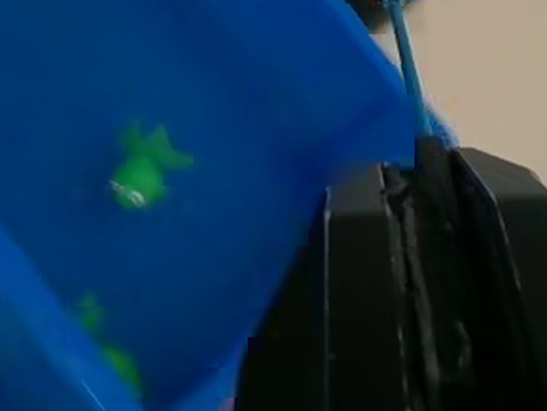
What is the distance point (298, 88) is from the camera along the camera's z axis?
12.71 inches

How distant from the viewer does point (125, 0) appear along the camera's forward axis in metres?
0.31

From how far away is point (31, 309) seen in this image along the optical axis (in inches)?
7.68

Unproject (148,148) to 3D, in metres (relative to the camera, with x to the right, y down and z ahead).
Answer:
(-0.046, -0.022, 0.286)

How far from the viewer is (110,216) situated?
0.26 meters

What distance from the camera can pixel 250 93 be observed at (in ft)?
1.07

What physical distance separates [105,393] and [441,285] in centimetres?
14.3

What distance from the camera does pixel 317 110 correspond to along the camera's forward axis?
0.32 meters

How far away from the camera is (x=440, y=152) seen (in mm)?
89

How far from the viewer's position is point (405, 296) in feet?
0.22

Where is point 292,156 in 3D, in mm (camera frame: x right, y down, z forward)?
(9, -22, 324)

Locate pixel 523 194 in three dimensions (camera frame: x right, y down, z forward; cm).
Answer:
(2.5, -0.1, 7.2)

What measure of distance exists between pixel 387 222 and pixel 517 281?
0.56 inches

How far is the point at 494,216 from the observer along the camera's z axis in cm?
7.0
